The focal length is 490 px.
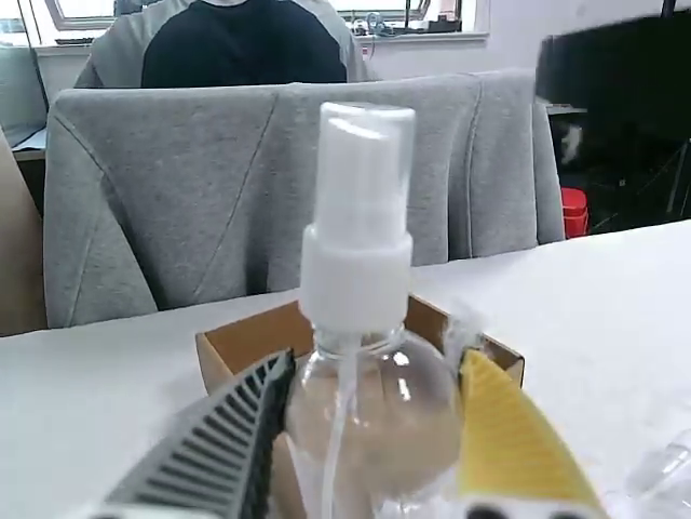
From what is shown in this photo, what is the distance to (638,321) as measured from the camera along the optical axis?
39.5 cm

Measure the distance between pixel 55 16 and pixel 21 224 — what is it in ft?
3.88

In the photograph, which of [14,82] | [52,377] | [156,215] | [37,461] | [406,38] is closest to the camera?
[37,461]

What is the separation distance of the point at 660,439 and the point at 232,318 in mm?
340

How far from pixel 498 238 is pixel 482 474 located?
1.596ft

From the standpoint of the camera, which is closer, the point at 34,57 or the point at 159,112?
the point at 159,112

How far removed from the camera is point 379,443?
10.3 centimetres

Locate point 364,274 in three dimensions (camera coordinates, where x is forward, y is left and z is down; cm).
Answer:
(9.4, -0.4, 0.2)

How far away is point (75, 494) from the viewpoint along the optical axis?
284 mm

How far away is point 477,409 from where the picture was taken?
0.10m

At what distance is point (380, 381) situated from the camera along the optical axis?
10.3 centimetres

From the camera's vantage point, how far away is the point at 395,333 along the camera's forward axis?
0.341ft

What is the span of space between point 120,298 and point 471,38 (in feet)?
7.28

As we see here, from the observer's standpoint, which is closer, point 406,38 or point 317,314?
point 317,314

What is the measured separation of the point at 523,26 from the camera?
2278mm

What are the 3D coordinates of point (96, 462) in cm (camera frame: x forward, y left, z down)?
(30.6, 15.6, 12.5)

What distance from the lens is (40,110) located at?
1.64 meters

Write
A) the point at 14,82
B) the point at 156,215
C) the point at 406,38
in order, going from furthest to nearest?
the point at 406,38
the point at 14,82
the point at 156,215

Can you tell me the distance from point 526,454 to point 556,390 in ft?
0.89

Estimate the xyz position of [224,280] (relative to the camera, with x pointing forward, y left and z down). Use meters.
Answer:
(0.506, 0.127, 0.020)

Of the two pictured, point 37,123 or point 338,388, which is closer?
point 338,388

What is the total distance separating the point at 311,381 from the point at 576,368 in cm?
30.0

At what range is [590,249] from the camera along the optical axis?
520mm
